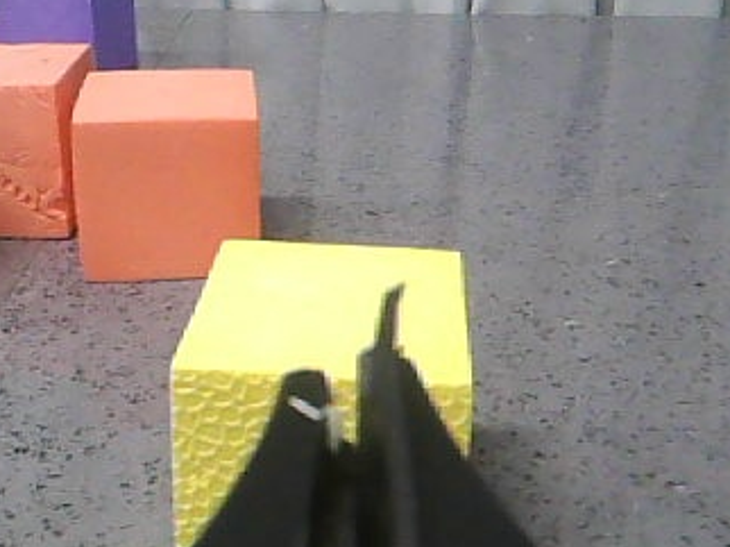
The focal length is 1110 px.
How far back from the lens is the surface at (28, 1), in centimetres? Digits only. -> 56.5
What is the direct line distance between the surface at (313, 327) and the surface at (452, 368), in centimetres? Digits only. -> 3.2
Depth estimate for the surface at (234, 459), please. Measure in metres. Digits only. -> 0.233
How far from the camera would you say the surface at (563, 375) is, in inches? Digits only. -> 13.4
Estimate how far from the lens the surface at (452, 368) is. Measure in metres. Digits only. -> 0.226
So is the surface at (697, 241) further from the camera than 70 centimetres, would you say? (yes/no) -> No.
